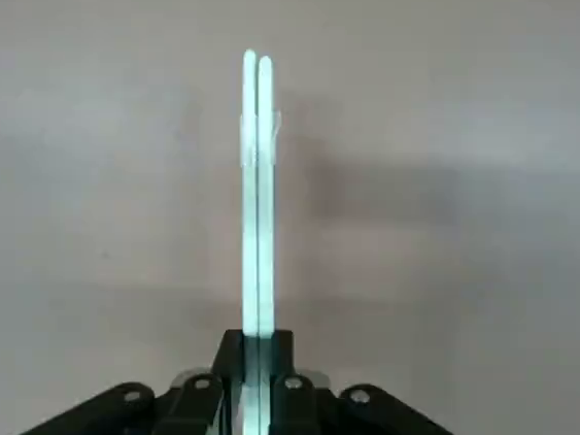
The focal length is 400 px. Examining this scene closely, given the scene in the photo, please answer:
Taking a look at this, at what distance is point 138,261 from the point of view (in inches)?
8.24

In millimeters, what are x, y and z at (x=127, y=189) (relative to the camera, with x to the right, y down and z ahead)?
(-84, -15, 204)

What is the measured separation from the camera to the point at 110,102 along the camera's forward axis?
19.9 cm

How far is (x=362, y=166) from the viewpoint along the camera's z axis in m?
0.21

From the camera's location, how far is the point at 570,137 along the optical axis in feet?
0.69

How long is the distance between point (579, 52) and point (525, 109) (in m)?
0.04

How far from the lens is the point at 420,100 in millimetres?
205

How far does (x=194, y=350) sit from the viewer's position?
0.711 ft

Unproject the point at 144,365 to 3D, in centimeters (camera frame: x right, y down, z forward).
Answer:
(-8.0, 8.2, 21.7)

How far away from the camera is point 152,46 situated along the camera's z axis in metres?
0.20

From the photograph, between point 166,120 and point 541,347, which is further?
point 541,347

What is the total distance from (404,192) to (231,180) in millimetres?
90

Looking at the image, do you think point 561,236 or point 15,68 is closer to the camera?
point 15,68

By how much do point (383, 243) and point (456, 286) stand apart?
4.7 cm

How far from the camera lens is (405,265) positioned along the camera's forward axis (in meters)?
0.21

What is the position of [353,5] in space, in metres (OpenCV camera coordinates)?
(0.031, -0.104, 0.198)

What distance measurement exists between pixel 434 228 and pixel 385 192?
0.108 feet

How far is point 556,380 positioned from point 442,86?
17.7 centimetres

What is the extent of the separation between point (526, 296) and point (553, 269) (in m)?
0.02

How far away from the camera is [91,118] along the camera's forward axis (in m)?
0.20

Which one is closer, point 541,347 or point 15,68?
point 15,68
